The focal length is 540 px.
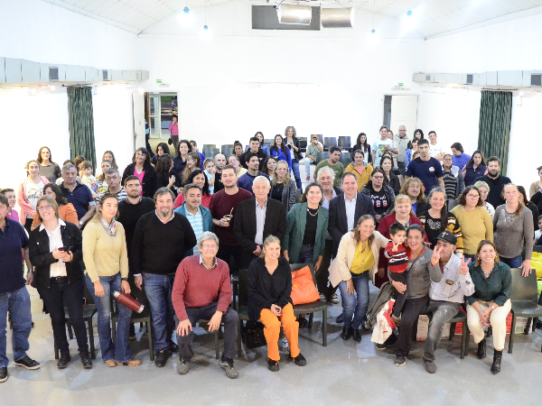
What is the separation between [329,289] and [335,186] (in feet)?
4.71

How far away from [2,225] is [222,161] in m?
3.27

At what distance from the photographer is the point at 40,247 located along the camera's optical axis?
4572mm

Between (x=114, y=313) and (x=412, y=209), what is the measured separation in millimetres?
3095

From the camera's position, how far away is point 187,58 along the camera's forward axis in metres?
15.2

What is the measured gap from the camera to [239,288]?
202 inches

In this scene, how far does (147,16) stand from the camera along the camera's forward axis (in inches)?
534

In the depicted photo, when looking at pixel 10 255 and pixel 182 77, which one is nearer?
pixel 10 255

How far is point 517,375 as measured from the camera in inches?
180

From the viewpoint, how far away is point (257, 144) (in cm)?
864

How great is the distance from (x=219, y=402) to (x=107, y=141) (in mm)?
9427

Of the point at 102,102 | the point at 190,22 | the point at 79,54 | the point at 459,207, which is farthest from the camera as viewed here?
the point at 190,22

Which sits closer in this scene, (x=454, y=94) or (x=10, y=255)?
(x=10, y=255)

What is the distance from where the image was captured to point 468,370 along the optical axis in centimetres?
470

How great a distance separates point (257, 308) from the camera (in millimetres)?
4806

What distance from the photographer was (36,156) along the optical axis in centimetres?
864

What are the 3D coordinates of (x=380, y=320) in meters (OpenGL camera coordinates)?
(1.01, -1.08, -4.89)

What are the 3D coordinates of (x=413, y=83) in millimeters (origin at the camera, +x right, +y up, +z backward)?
(4191, 3527, -15647)

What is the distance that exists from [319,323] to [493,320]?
179 cm

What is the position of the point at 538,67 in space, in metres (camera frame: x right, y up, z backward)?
(4.38, 2.23, -8.57)

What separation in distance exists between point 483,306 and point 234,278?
242 cm

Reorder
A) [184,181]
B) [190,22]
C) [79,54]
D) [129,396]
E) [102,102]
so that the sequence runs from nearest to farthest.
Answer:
[129,396] < [184,181] < [79,54] < [102,102] < [190,22]

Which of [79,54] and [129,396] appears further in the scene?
[79,54]
